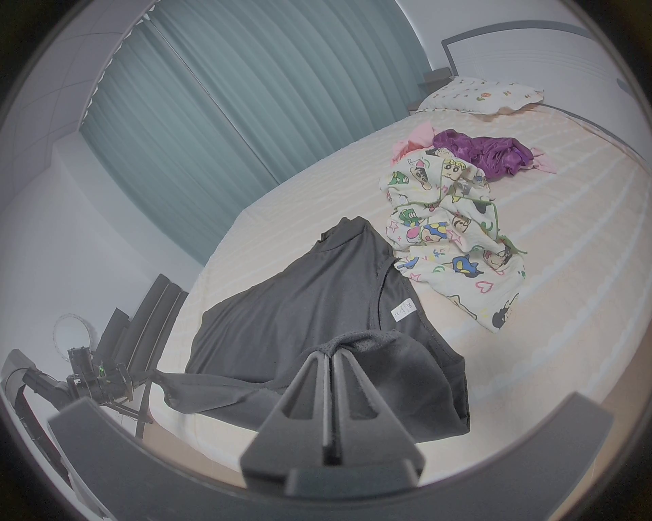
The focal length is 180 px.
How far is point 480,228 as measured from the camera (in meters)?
0.17

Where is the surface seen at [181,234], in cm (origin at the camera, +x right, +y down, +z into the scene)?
(-183.7, -33.8, 183.9)

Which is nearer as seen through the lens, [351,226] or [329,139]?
[351,226]

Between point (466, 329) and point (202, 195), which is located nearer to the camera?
point (466, 329)

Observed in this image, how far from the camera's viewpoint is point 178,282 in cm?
180.4

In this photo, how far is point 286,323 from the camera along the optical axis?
1.021ft

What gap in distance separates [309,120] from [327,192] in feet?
3.44

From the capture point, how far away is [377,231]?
358 mm

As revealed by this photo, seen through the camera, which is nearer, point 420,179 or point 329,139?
point 420,179

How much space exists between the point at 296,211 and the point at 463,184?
572mm

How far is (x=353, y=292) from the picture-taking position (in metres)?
0.29

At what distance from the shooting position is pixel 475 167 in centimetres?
18.8

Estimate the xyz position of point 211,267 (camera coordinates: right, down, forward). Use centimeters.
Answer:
(-59.7, 3.5, 81.7)

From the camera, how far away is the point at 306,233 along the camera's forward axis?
1.657 feet

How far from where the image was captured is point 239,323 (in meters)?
0.38

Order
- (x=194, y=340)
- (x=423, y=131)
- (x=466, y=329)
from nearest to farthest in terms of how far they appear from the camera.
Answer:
(x=466, y=329), (x=423, y=131), (x=194, y=340)

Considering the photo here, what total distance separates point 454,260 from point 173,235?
272.4cm

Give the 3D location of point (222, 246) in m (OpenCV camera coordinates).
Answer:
(-0.634, -0.088, 0.978)

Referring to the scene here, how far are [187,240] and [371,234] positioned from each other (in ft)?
8.11

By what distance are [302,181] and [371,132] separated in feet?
2.94

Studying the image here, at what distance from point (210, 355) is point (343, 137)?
5.417 feet

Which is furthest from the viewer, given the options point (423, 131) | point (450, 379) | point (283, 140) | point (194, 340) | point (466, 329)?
point (283, 140)

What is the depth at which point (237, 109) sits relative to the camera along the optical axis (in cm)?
105.9
